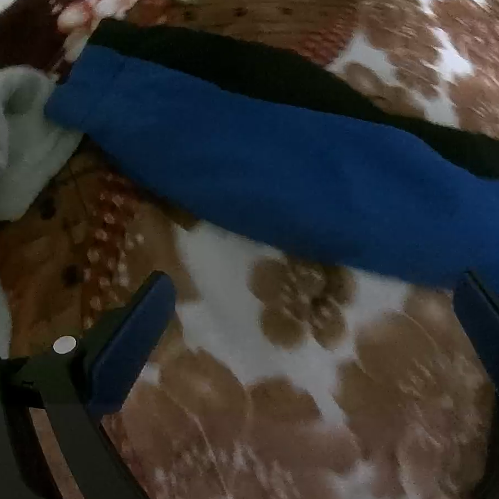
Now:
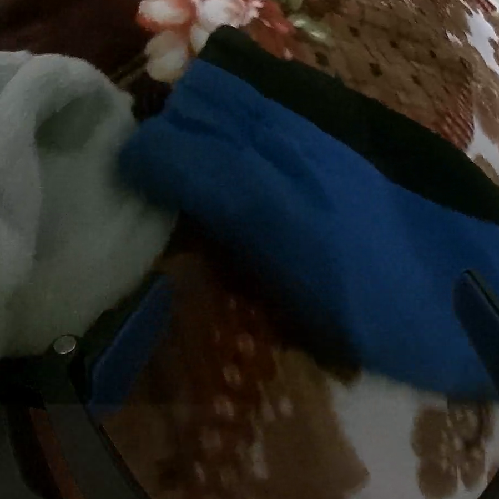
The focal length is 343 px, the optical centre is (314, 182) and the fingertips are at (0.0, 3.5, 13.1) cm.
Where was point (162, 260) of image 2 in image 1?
[72, 159]
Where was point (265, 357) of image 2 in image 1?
[128, 207]
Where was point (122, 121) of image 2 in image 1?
[46, 91]
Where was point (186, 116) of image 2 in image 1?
[77, 80]
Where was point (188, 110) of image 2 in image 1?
[82, 76]
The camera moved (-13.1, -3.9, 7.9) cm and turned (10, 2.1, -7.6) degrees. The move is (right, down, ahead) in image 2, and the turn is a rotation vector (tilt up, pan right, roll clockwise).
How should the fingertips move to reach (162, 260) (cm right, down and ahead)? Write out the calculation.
In image 1: (72, 159)
Lens distortion: too large to triangulate
Estimated depth ≈ 13.7 cm
Right of the camera ≈ -6.7 cm
Down from the camera ≈ 3.4 cm
From the fingertips = (right, down, depth) - fingertips = (-6.7, 3.4, 13.7) - (0.0, 3.5, 13.1) = (-6.7, -0.1, 0.6) cm
Is that point where the fingertips would close? no
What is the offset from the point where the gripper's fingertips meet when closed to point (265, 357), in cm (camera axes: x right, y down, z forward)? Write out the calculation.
In image 1: (128, 207)
Lens distortion: too large to triangulate
Estimated depth ≈ 13.9 cm
Right of the camera ≈ -2.2 cm
Down from the camera ≈ 7.9 cm
From the fingertips = (right, down, depth) - fingertips = (-2.2, 7.9, 13.9) - (0.0, 3.5, 13.1) = (-2.2, 4.4, 0.8) cm
Is that point where the fingertips would close? no
